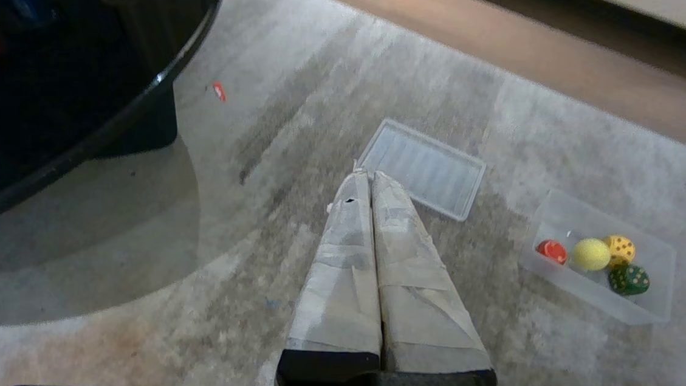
d(the point at (212, 358), the point at (361, 61)) (meters)	0.841
nearest to cam (the point at (606, 204)|the point at (120, 32))	point at (120, 32)
the point at (640, 183) depth (meters)	1.005
the point at (212, 358) depth (meters)	0.663
point-to-point distance the point at (164, 129)–the point at (120, 32) (meters)	0.425
depth gap the point at (361, 61) vs the point at (164, 129) (meters)	0.283
the point at (447, 129) to the point at (640, 183) straight line (meters)	0.500
the point at (447, 129) z distance from camera (meters)	1.018
